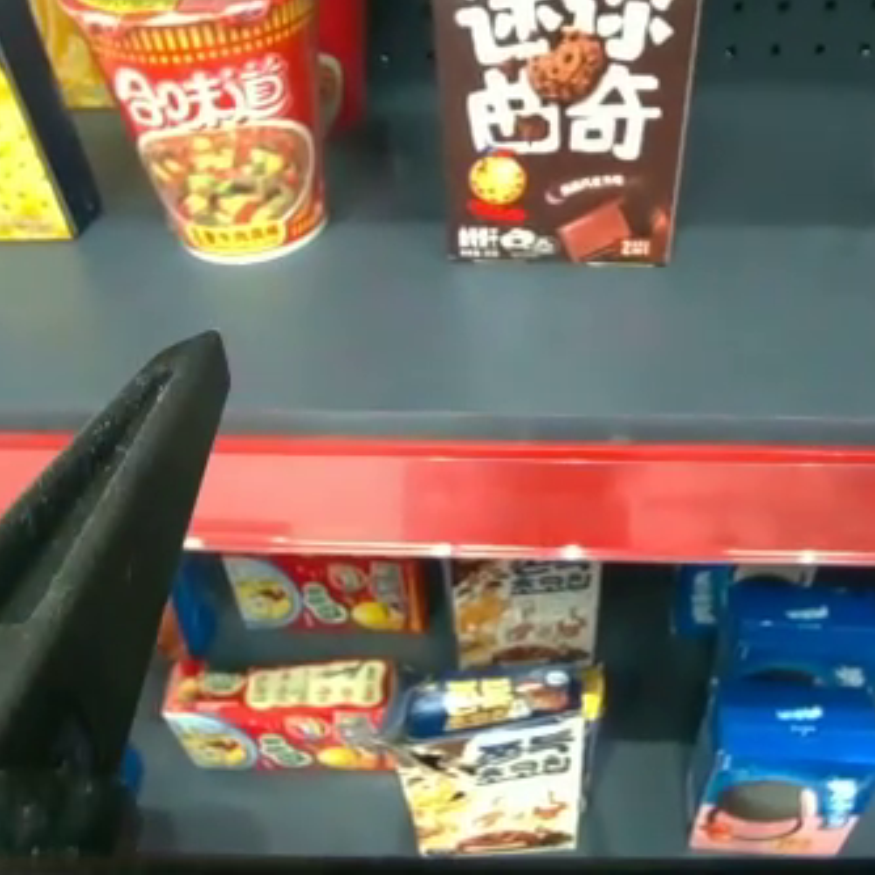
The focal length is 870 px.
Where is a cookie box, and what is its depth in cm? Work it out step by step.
Position in the image: (561, 93)
Edges: (444, 98), (690, 98)
Apparent size = 690 - 444 = 246 px
Actual size: about 8.7 cm
Depth = focal length * actual size / apparent size = 870 * 8.7 / 246 = 30.8 cm
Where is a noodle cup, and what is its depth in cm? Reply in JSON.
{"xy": [221, 93], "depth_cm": 31.3}
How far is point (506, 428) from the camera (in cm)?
29.2
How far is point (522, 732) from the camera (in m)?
0.489
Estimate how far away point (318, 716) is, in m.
0.570
